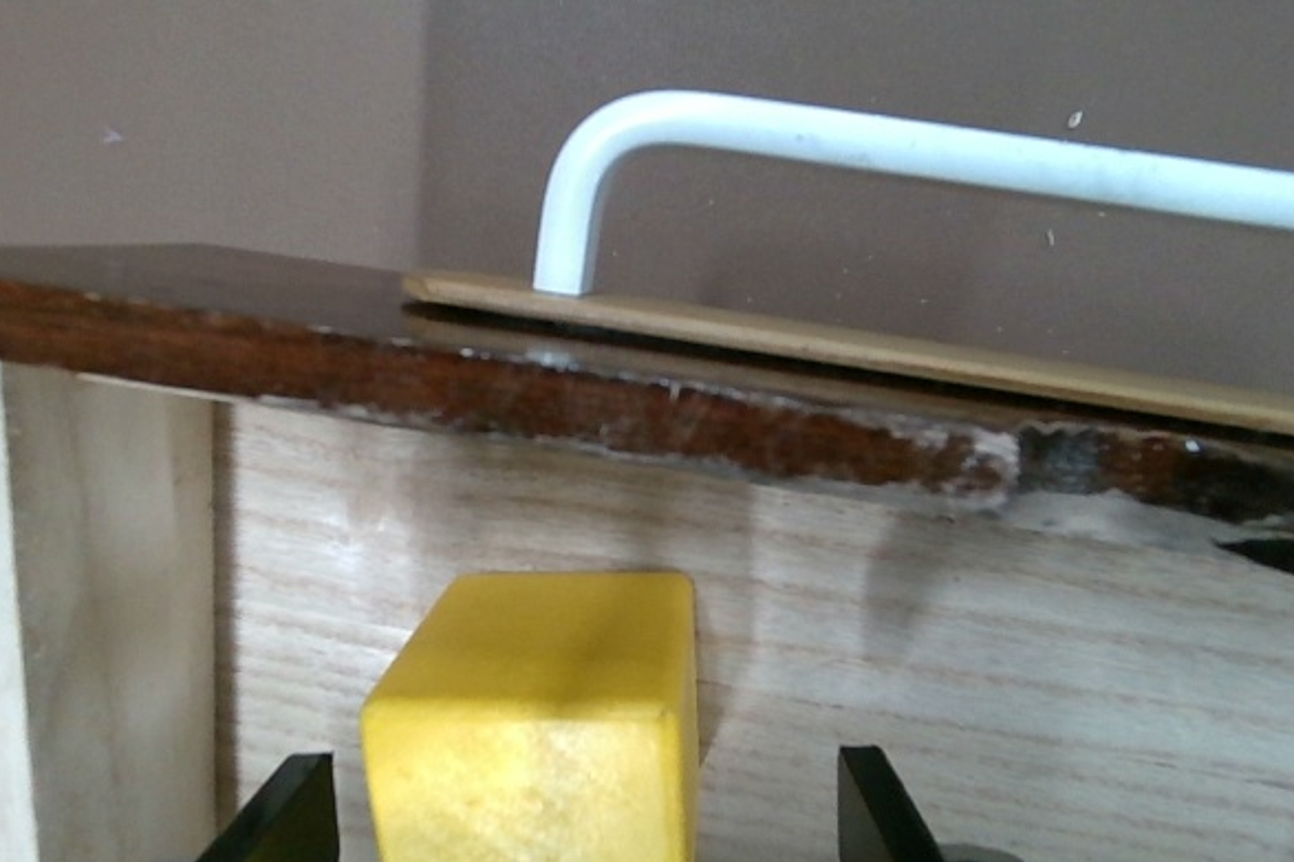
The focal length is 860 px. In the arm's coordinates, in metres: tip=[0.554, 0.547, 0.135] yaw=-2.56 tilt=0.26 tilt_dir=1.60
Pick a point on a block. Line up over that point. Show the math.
Block: at (536, 796)
Spot straight below the gripper: (588, 763)
Gap right in the image ~ -0.003 m
Gap up in the image ~ 0.015 m (measured in the arm's xy plane; from this camera angle, the point appears below the landing spot)
Image right, in the arm's axes = (cos(yaw), sin(yaw)) = (cos(-2.56), sin(-2.56)) = (-0.836, -0.549)
Image up, in the arm's axes = (-sin(yaw), cos(yaw)) = (0.549, -0.836)
Move = gap right * image right + gap up * image up = -0.003 * (-0.836, -0.549) + 0.015 * (0.549, -0.836) = (0.011, -0.011) m
New position = tip + move = (0.554, 0.547) + (0.011, -0.011) = (0.565, 0.536) m
Length of the move = sqrt(0.011**2 + (-0.011)**2) = 0.016 m
Lined up before moving (within 0.02 m)? 0.016 < 0.02, so yes
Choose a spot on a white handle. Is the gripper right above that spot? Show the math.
White handle: at (904, 153)
Spot straight below the gripper: (588, 763)
Gap right in the image ~ 0.047 m
Gap up in the image ~ 0.110 m
Image right, in the arm's axes = (cos(yaw), sin(yaw)) = (cos(-2.56), sin(-2.56)) = (-0.836, -0.549)
Image up, in the arm's axes = (-sin(yaw), cos(yaw)) = (0.549, -0.836)
Move = gap right * image right + gap up * image up = 0.047 * (-0.836, -0.549) + 0.110 * (0.549, -0.836) = (0.021, -0.118) m
New position = tip + move = (0.554, 0.547) + (0.021, -0.118) = (0.575, 0.429) m
Length of the move = sqrt(0.021**2 + (-0.118)**2) = 0.120 m
Lined up (within 0.02 m)? 0.120 >= 0.02, so no
